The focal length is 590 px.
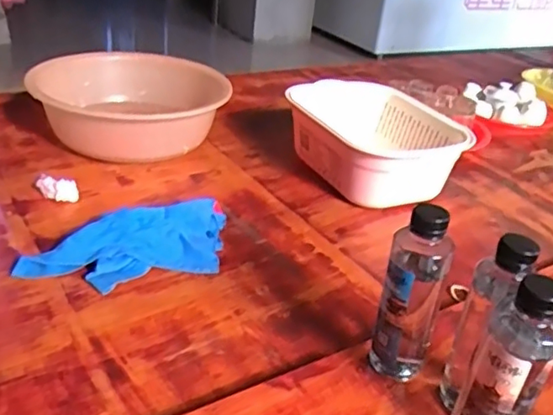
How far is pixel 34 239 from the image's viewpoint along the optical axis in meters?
0.747

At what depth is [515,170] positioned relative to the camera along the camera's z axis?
1.115 metres

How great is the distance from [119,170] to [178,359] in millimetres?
428

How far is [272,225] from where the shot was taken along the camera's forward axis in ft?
2.754

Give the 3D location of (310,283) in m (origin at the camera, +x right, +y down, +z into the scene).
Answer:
(0.042, 0.094, 0.723)

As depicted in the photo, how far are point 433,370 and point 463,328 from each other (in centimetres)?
5.5

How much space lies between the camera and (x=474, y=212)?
0.939 metres

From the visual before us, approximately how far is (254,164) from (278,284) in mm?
332

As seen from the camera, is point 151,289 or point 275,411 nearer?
point 275,411

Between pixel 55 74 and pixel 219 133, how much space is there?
30.9cm

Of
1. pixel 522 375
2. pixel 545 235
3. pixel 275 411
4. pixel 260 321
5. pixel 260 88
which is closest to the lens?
pixel 522 375

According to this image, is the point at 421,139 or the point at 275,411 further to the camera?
the point at 421,139

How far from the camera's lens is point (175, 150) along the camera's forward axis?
0.976 metres

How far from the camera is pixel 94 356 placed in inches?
22.97

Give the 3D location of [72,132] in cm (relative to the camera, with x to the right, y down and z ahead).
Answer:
(-31.9, -11.8, 92.0)

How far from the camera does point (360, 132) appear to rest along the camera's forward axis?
1.087m

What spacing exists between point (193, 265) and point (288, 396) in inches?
9.65

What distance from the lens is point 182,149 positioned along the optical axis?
3.227 feet

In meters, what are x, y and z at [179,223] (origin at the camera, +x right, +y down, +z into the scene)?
(-0.128, 0.021, 0.777)

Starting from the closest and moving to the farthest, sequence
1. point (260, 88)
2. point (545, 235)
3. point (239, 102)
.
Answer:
point (545, 235) < point (239, 102) < point (260, 88)

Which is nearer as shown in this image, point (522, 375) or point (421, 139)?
point (522, 375)

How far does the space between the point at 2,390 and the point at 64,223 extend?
0.312 meters

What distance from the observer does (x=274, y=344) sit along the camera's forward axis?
2.047ft
